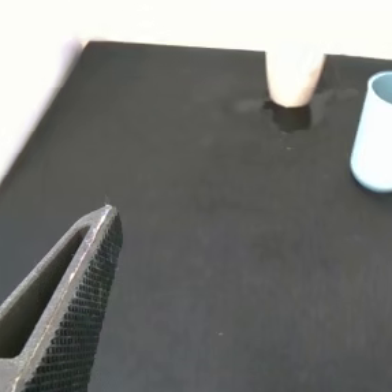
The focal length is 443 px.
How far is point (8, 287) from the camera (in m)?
0.36
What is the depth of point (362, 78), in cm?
62.4
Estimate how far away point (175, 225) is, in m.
0.42
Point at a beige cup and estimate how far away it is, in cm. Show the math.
Position in the image: (295, 75)
Edge pixels: (294, 45), (294, 107)
Size in pixels = 107 - 45 = 62 px
Physical size ≈ 7.4 cm
Distance from the camera = focal length * physical size / size in pixels = 443 * 7.4 / 62 = 52.9 cm
